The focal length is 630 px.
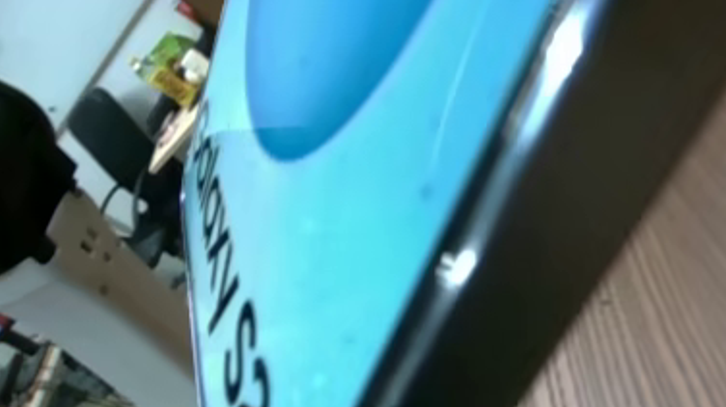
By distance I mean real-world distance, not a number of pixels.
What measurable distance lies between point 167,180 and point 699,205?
258.8cm

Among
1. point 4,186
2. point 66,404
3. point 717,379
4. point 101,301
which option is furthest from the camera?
point 66,404

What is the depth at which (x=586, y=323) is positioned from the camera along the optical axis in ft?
1.49

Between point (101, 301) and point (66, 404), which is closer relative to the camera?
point (101, 301)

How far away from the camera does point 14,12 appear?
8.930 ft

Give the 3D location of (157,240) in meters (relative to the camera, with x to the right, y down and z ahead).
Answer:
(-0.898, 0.161, 2.636)

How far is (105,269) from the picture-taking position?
30.1 cm

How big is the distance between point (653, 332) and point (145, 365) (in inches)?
12.06

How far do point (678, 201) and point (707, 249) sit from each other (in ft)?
0.14

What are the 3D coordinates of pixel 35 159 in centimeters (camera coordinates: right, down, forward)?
(-15.3, -2.1, 27.4)

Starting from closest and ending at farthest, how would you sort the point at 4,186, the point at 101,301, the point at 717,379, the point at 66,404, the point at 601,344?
the point at 4,186 → the point at 101,301 → the point at 717,379 → the point at 601,344 → the point at 66,404

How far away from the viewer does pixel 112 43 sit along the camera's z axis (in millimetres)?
2896

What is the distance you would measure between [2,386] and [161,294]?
210.3cm

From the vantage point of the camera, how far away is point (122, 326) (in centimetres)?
30.4

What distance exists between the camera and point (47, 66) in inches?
113.39

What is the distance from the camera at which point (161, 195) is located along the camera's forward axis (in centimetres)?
279.9

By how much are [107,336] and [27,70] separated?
306.5 centimetres

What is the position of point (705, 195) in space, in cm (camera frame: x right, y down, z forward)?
(21.7, -0.5, 43.9)

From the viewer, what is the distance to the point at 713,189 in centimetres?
43.7

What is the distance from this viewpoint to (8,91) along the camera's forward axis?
27.4 cm

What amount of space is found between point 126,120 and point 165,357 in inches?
107.53

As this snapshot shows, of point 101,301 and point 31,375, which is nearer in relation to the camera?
point 101,301

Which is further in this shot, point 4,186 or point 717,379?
point 717,379
